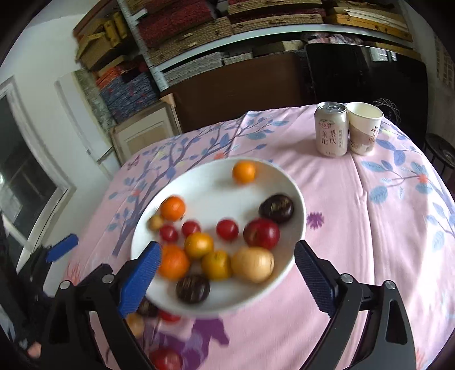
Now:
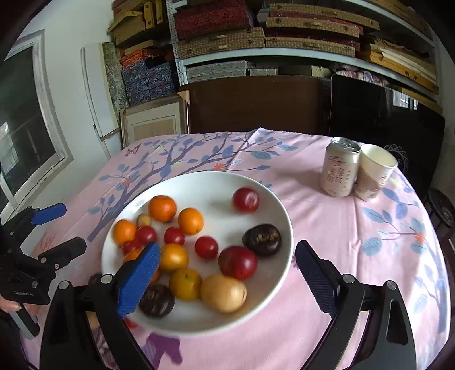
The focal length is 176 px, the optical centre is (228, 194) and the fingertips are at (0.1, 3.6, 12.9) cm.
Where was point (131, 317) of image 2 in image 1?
[173, 309]
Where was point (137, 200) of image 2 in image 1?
[151, 206]
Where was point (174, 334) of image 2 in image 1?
[216, 313]
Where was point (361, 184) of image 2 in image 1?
[355, 141]
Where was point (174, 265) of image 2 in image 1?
[201, 252]
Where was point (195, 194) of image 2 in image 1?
[203, 185]
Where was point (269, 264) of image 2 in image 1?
[288, 229]
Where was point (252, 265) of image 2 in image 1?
[275, 232]
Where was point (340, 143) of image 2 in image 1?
[326, 107]
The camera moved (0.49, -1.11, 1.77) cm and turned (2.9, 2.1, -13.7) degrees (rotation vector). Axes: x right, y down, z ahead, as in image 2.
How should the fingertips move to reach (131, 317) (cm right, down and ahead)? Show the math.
Same point in image 1: (173, 309)
Lens distortion: too large to triangulate
Estimated depth ≈ 12.2 cm
Right of the camera ≈ -9.6 cm
Down from the camera ≈ 12.2 cm
Offset = (right, down, depth) − fingertips = (-9.6, 12.2, 12.2) − (0.1, 3.6, 12.9) = (-9.7, 8.6, -0.7) cm
Between the fingers? no
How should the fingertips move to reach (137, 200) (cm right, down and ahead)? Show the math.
Same point in image 1: (151, 206)
Lens distortion: too large to triangulate
Estimated depth ≈ 27.1 cm
Right of the camera ≈ -15.6 cm
Down from the camera ≈ 1.1 cm
Offset = (right, down, depth) − fingertips = (-15.6, 1.1, 27.1) − (0.1, 3.6, 12.9) = (-15.7, -2.5, 14.2) cm
Between the fingers? no
